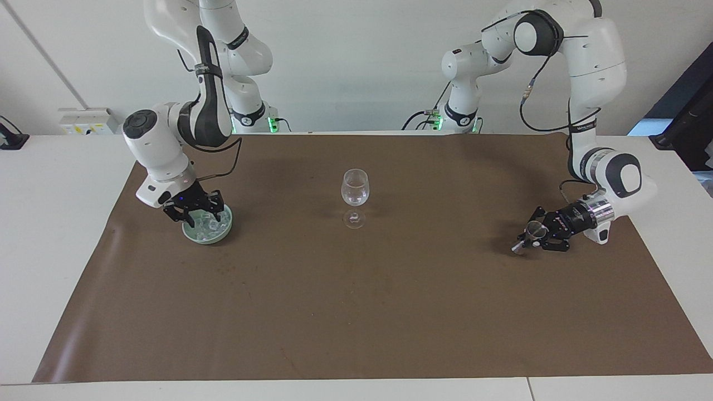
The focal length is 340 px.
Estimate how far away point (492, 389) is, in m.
0.774
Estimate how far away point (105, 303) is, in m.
0.872
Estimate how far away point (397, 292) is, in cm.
90.5
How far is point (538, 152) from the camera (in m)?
1.214
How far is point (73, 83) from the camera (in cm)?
170.5
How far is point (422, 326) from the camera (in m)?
0.858
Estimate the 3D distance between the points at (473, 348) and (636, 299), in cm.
47.9
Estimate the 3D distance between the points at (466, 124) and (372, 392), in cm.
99.1
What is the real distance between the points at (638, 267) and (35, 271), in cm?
166.1
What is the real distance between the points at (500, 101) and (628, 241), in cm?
114.2
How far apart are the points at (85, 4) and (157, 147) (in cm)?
125.7
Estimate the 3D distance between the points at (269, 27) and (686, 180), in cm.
172.0
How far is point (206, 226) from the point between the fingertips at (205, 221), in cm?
4.1
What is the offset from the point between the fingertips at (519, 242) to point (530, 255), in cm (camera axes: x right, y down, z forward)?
5.3, 4.4, 5.1
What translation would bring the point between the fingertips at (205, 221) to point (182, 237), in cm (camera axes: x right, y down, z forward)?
-7.7, 4.6, 2.3
